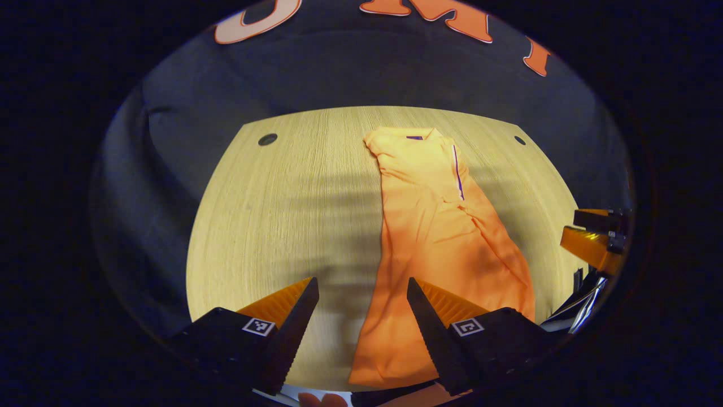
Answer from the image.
- the shirt located at (435, 249) depth: 10 in
- the spot at (271, 231) z-depth: 11 in
- the spot at (394, 332)-the spot at (514, 221) closer to camera: the spot at (394, 332)
- depth excess of the spot at (257, 146) over the spot at (292, 278): 7 in
- the spot at (236, 207) depth value: 12 in
- distance camera to the spot at (295, 204): 12 in
- real distance the spot at (394, 332) to the shirt located at (435, 249): 6 in
